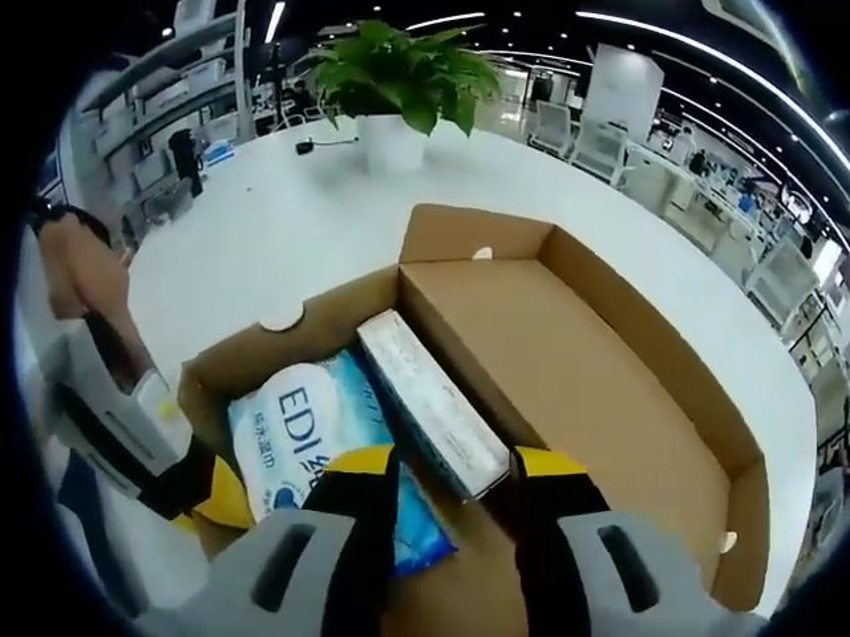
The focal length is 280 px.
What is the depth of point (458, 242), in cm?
18.4
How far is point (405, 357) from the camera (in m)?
0.15
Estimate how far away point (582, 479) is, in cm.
7.4
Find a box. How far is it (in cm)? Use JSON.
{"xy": [567, 361], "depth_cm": 14.7}
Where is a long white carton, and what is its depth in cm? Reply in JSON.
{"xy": [456, 437], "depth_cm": 12.6}
